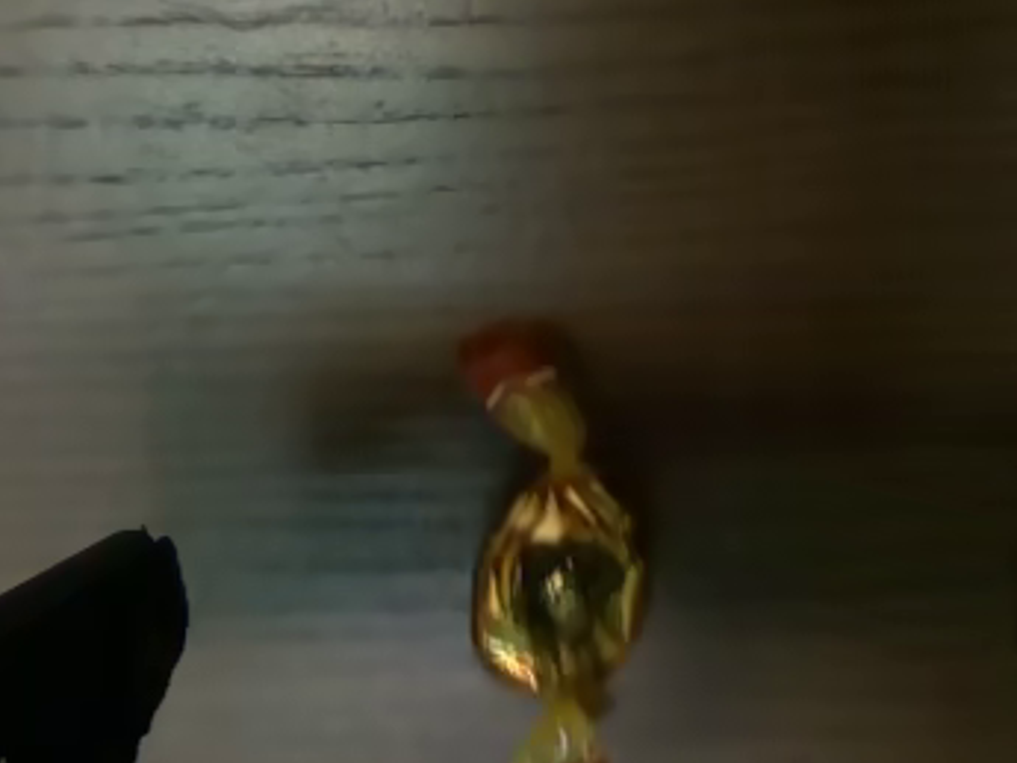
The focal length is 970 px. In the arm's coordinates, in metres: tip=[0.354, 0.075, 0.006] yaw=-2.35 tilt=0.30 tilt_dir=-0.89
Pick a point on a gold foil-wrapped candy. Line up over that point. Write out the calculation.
Gold foil-wrapped candy: at (555, 575)
Going straight down, the gripper lands at: (614, 490)
Error right in the picture ≈ -0.006 m
Error up in the picture ≈ -0.008 m
Picture right, in the arm's axes = (cos(yaw), sin(yaw)) = (cos(-2.35), sin(-2.35)) = (-0.703, -0.711)
Picture up, in the arm's axes = (-sin(yaw), cos(yaw)) = (0.711, -0.703)
Move = error right × picture right + error up × picture up = -0.006 × (-0.703, -0.711) + (-0.008) × (0.711, -0.703) = (-0.001, 0.010) m
Goal = tip + move = (0.354, 0.075) + (-0.001, 0.010) = (0.353, 0.085) m
Distance to move = √((-0.001)² + 0.010²) = 0.010 m
Lined up before moving (within 0.02 m)? 0.010 < 0.02, so yes
